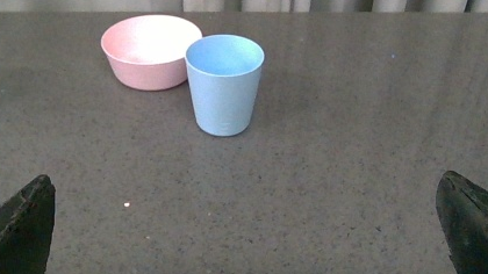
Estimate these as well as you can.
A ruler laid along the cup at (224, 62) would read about 10.2 centimeters.
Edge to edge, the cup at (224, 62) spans 6.4 centimeters.
